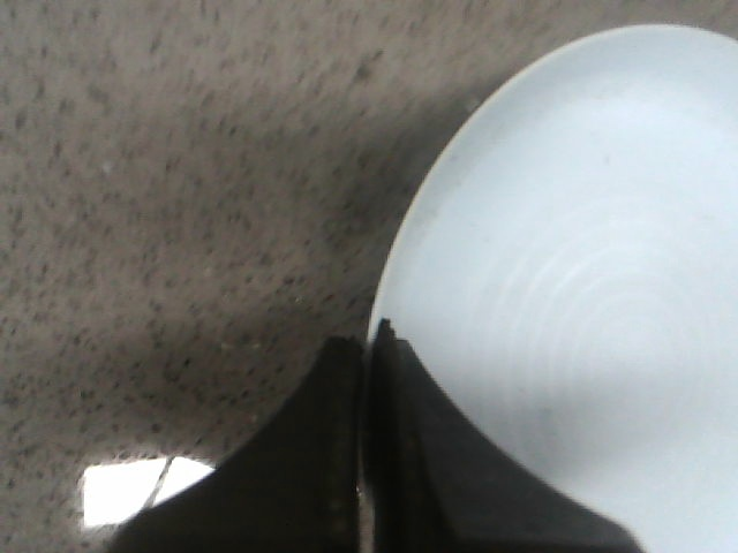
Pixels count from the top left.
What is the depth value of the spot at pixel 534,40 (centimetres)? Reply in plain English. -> From where the picture was taken, the spot at pixel 534,40 is about 19.3 cm away.
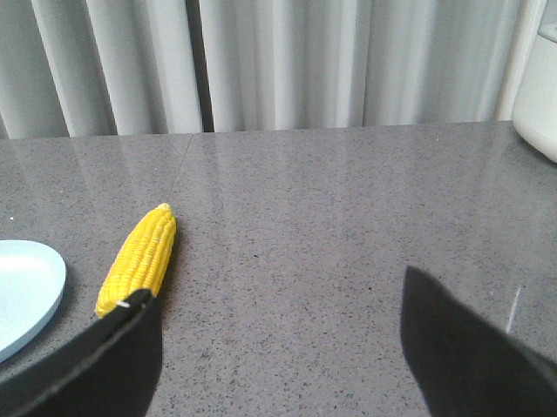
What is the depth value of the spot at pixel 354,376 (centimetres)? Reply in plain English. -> From where the picture was taken, the spot at pixel 354,376 is about 34.3 cm away.
